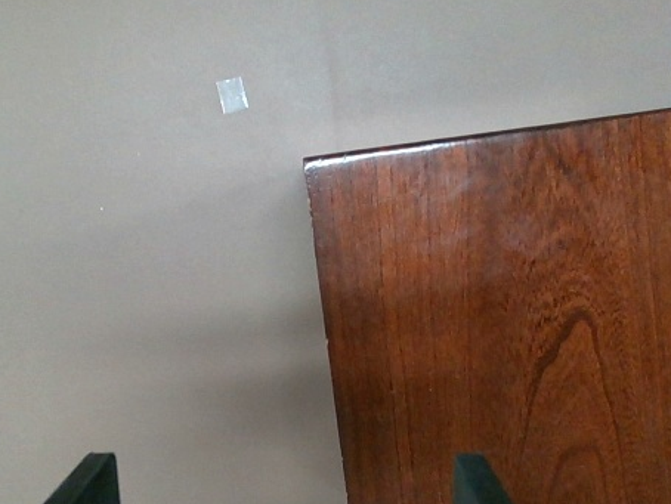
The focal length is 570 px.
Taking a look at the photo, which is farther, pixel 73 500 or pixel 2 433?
pixel 2 433

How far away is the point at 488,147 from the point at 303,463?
0.39m

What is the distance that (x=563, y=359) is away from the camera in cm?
36.2

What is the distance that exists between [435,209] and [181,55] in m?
0.32

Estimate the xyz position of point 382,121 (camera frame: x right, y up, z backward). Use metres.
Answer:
(0.042, 0.120, -0.545)

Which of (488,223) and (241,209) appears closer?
(488,223)

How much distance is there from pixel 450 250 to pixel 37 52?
43.0 centimetres

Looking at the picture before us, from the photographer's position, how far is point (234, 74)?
1.752 ft

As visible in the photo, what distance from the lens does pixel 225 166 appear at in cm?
54.3

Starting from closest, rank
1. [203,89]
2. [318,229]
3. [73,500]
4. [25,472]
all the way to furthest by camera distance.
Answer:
[73,500] → [318,229] → [203,89] → [25,472]

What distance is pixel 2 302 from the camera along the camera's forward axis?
0.55 metres

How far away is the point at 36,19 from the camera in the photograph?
519 millimetres

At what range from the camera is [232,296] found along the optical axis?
1.831ft

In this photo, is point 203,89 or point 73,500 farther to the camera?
point 203,89

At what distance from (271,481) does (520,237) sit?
0.38 metres

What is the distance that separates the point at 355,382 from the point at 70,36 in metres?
0.42

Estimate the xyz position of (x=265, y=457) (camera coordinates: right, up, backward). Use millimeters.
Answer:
(-73, -213, -579)

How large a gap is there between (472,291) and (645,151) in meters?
0.13

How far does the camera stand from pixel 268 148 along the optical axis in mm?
543

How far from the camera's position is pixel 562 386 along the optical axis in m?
0.36

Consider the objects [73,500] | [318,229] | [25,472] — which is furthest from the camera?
[25,472]

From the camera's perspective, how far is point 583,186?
1.148 ft

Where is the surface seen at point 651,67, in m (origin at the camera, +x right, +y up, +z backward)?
(0.285, 0.167, -0.552)
